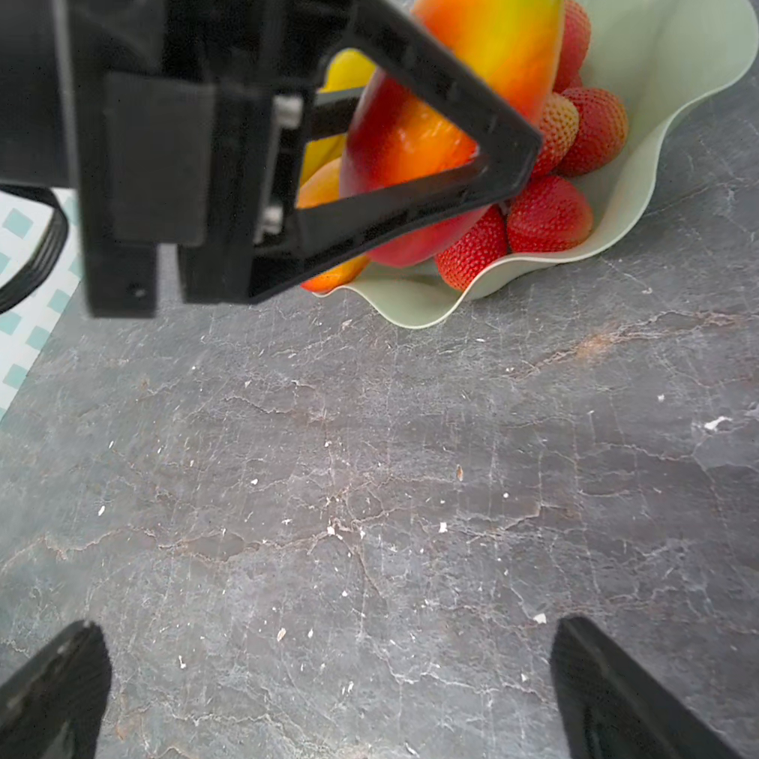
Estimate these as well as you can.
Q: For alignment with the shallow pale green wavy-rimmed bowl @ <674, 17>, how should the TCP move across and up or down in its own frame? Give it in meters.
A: Shift 0.150 meters right and 0.120 meters up.
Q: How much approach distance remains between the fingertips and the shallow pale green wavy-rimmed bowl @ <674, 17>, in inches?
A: It's 8.0 inches.
